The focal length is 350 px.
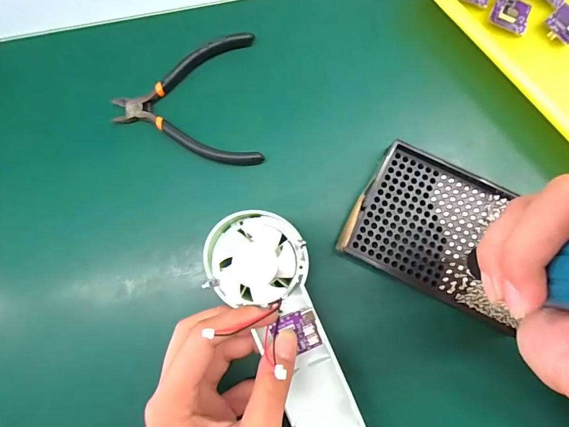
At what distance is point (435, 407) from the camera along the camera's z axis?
23.6 centimetres

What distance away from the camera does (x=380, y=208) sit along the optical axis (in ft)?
0.83

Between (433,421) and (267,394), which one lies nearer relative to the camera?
(267,394)

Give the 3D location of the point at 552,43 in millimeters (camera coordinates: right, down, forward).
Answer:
(210, -132, 270)

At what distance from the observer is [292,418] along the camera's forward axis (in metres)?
0.22

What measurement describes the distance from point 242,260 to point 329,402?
11.2cm

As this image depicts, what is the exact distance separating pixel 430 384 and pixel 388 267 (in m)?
0.08

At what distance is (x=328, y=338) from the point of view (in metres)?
0.23

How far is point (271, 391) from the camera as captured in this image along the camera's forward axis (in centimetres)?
19.6

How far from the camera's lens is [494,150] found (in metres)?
0.28

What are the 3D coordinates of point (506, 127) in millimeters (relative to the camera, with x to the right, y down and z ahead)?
(172, -66, 268)

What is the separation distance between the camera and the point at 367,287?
25.4 centimetres

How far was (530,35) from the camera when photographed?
0.27 m

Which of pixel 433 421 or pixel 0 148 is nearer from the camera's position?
pixel 433 421

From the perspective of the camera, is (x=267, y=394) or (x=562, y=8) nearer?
(x=267, y=394)

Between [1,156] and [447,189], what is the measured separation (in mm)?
350

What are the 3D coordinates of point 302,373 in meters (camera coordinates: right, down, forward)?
(0.012, 0.106, 0.235)

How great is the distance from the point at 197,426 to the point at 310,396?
0.247 ft

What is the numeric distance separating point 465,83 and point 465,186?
9.0cm

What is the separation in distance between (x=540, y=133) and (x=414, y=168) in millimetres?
98

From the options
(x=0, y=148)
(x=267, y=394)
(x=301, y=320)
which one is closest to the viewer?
(x=267, y=394)

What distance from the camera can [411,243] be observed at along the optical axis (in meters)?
0.25

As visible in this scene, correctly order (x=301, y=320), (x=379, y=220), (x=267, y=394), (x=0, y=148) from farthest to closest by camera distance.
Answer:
(x=0, y=148), (x=379, y=220), (x=301, y=320), (x=267, y=394)
